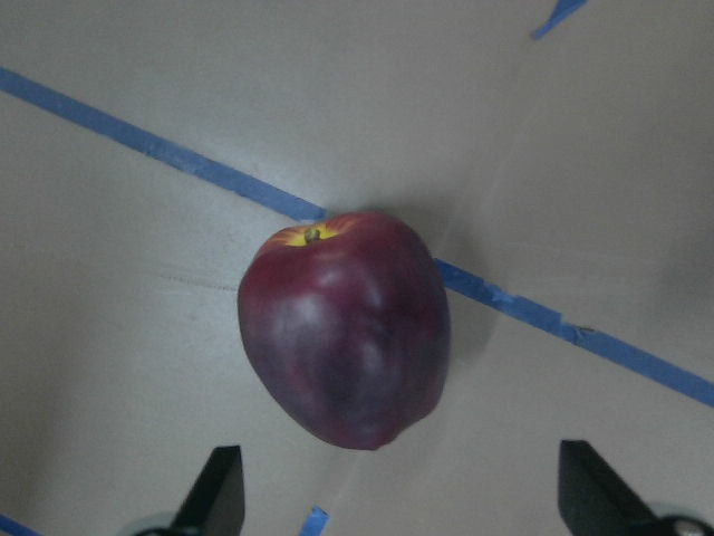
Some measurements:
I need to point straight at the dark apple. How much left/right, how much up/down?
left by 0.7 in / up by 1.8 in
